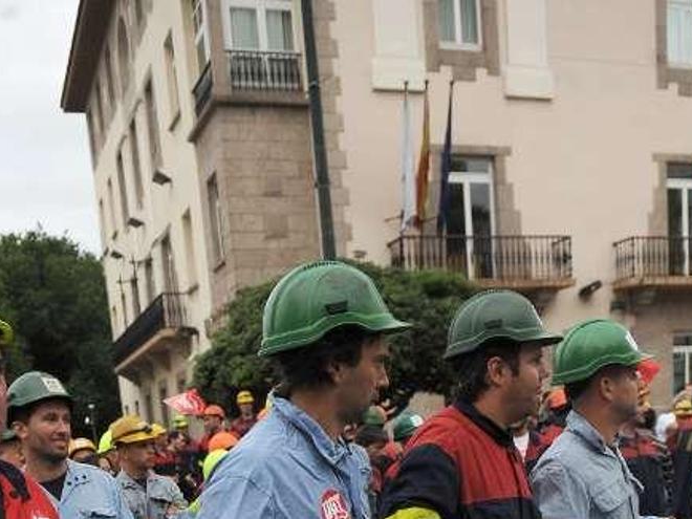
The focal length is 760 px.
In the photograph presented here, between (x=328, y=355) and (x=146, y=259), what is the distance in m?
21.1

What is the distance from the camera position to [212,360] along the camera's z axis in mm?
10958

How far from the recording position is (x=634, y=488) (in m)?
2.88

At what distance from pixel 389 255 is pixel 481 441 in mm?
11277

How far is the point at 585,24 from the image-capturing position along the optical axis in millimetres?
14963

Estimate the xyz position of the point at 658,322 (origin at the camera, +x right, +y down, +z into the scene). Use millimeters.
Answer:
(6291, 1265, 15084)

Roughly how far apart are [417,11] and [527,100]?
2.74 meters

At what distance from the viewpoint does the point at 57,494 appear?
11.4 feet

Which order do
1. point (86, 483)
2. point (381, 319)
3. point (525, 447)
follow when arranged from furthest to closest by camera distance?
point (525, 447) > point (86, 483) > point (381, 319)

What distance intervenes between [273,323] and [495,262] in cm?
1234

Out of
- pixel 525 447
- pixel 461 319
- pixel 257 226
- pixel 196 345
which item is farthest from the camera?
pixel 196 345

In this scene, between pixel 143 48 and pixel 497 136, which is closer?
pixel 497 136

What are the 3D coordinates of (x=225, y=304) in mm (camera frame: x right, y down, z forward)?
(-2066, 777, 13055)

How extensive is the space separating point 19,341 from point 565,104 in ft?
86.0

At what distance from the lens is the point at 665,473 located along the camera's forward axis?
19.4ft

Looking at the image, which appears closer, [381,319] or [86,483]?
[381,319]

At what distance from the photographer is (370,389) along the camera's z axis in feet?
6.56

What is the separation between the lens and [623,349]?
2.82 metres

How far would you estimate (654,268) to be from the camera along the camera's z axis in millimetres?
14845

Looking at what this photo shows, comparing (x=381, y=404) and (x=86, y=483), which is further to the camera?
(x=381, y=404)

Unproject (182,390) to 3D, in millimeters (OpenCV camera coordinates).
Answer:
(-4164, 3349, 19391)

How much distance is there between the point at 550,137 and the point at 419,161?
3.35 metres

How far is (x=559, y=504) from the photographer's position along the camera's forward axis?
246 centimetres
